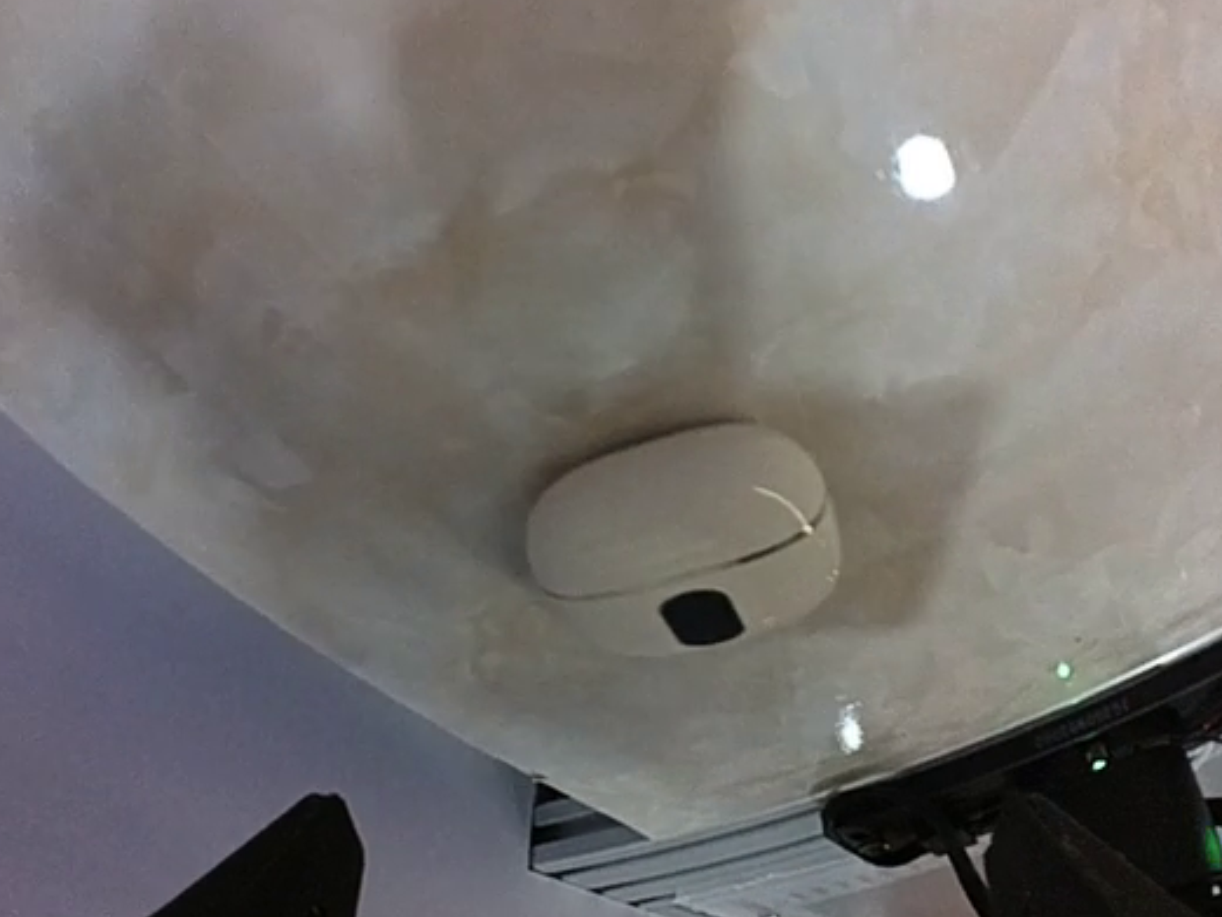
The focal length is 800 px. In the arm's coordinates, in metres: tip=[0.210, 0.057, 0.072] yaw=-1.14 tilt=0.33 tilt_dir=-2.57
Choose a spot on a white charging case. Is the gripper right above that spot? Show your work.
White charging case: pixel (688, 542)
Spot straight below the gripper: (657, 552)
Gap right in the picture ≈ 0.005 m
Gap up in the picture ≈ 0.001 m
Picture right, in the arm's axes = (cos(yaw), sin(yaw)) = (cos(-1.14), sin(-1.14)) = (0.418, -0.909)
Picture up, in the arm's axes = (-sin(yaw), cos(yaw)) = (0.909, 0.418)
Move = gap right × picture right + gap up × picture up = 0.005 × (0.418, -0.909) + 0.001 × (0.909, 0.418) = (0.003, -0.004) m
Target = tip + move = (0.210, 0.057) + (0.003, -0.004) = (0.213, 0.053) m
Distance to move = √(0.003² + (-0.004)²) = 0.005 m
Lined up (within 0.02 m)? 0.005 < 0.02, so yes
